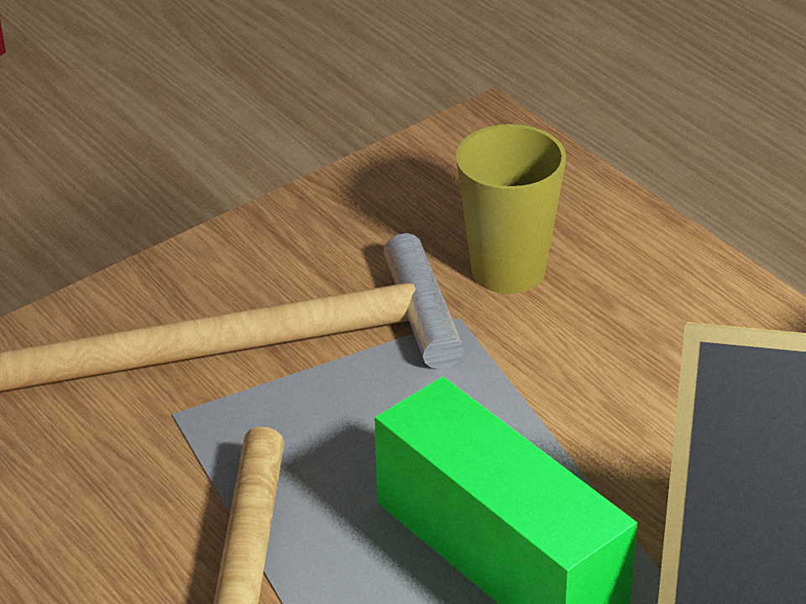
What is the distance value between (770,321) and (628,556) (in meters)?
0.28

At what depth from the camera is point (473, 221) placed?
1301 millimetres

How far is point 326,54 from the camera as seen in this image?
2733 mm

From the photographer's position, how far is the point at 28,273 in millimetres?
2380

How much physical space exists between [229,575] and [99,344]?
0.22m

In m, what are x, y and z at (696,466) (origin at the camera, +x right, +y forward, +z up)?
(0.155, 1.047, -0.087)

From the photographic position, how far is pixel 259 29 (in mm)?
2785

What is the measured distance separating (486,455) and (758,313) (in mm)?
287

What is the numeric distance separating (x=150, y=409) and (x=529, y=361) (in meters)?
0.24

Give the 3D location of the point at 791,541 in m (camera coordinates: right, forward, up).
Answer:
(0.204, 1.043, -0.126)

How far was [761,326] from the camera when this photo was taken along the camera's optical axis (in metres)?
1.30

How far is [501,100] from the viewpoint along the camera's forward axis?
59.38 inches

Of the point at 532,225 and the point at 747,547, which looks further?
the point at 532,225

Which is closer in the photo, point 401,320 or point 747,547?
point 747,547

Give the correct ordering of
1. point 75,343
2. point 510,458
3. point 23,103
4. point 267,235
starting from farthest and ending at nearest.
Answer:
point 23,103 > point 267,235 > point 75,343 > point 510,458

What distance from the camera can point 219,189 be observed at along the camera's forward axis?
8.207 ft

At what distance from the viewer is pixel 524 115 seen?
1.49m
